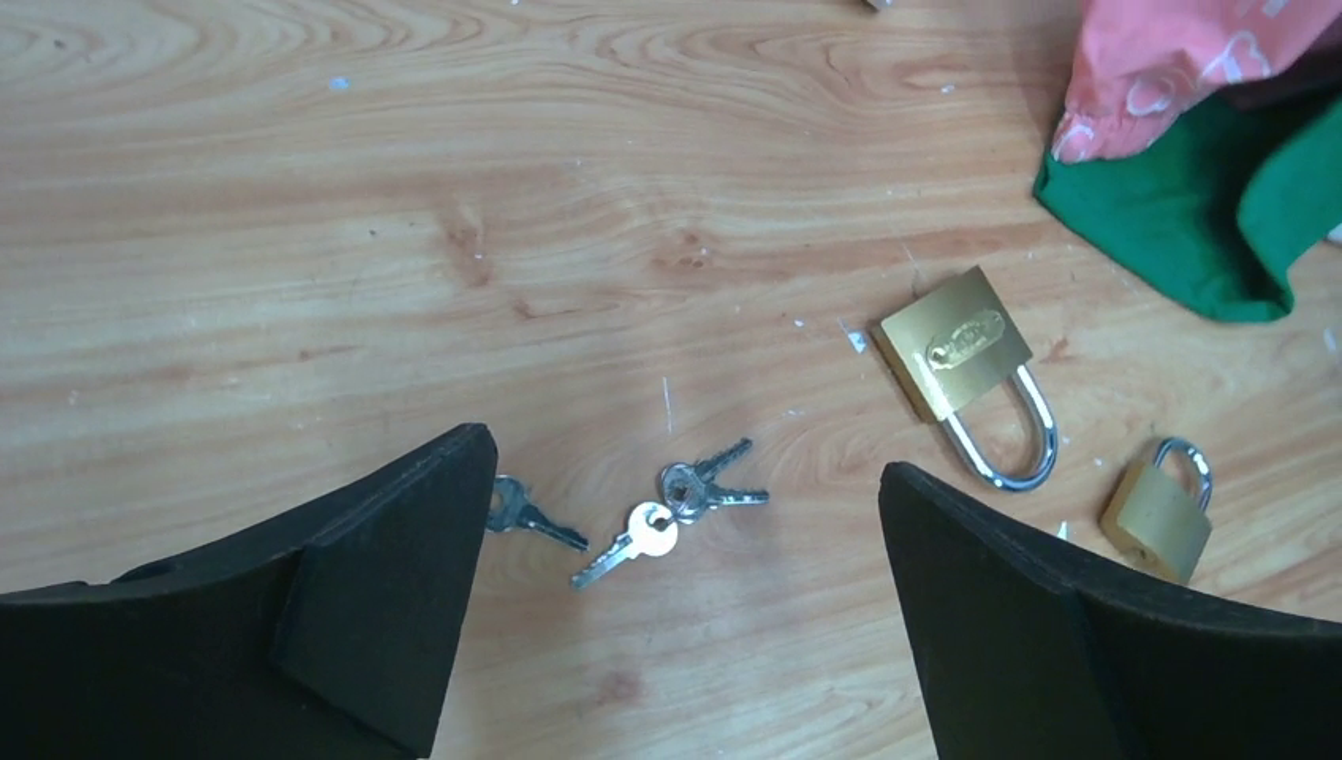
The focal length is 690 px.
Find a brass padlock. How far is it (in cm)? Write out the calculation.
Pixel: (953, 347)
Opposite edges: (923, 297), (1037, 486)
Size in the image = √((1037 − 923)² + (486 − 297)²) = 221 px
Actual size ≈ 9.8 cm
Depth = focal length × actual size / size in the image = 690 × 9.8 / 221 = 30.6 cm
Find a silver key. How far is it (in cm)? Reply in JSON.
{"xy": [649, 537], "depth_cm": 25.1}
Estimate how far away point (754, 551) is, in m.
0.265
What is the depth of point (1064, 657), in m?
0.076
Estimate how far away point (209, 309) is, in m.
0.226
